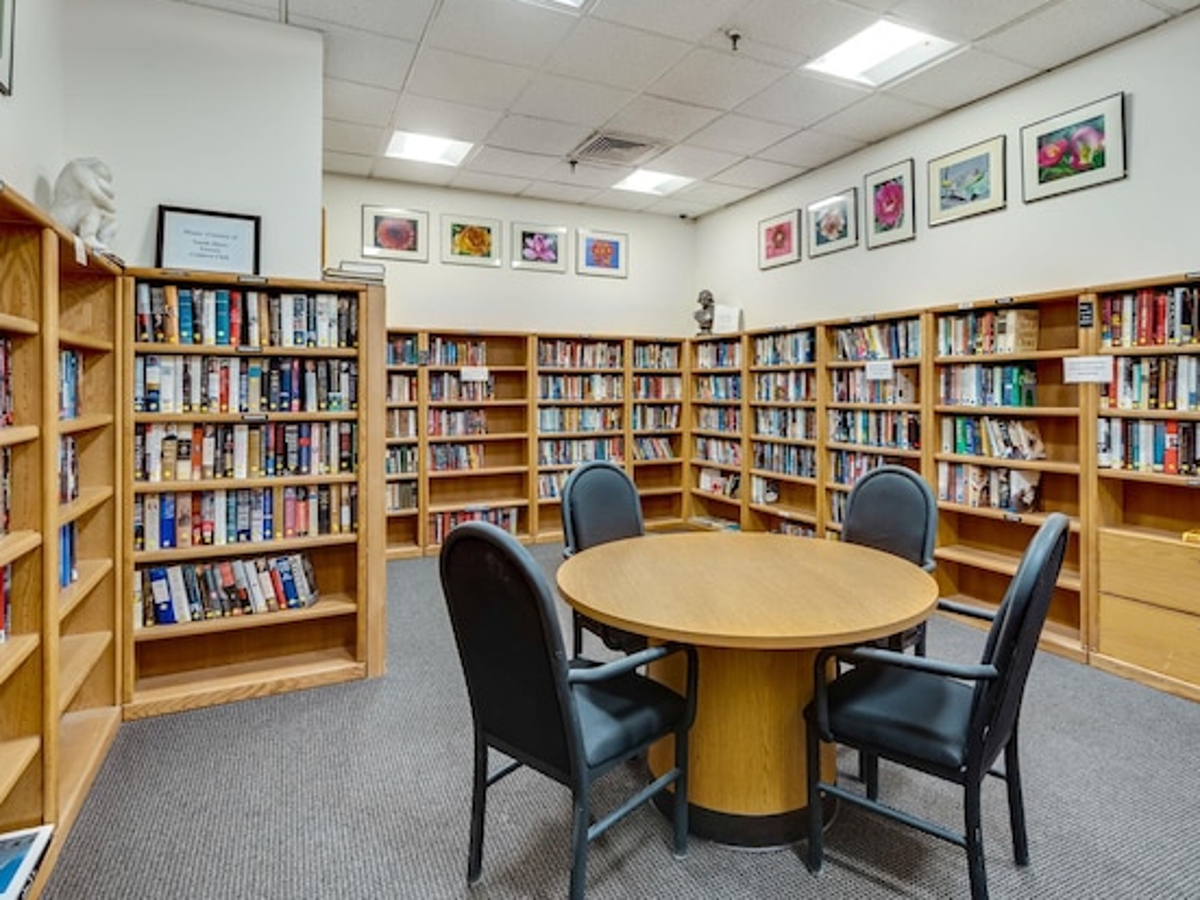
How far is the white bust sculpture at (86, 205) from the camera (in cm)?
262.3
